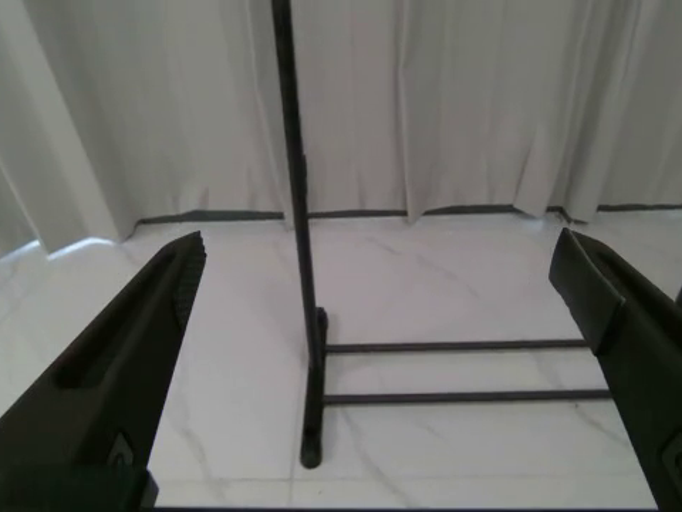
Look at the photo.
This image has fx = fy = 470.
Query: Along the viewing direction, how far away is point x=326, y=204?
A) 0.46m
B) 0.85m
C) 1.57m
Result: C
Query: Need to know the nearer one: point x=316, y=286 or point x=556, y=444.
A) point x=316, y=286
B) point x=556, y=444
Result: B
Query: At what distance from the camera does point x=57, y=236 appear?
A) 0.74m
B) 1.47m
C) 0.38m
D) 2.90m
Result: B
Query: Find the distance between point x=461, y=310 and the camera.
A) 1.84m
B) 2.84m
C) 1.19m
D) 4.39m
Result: C
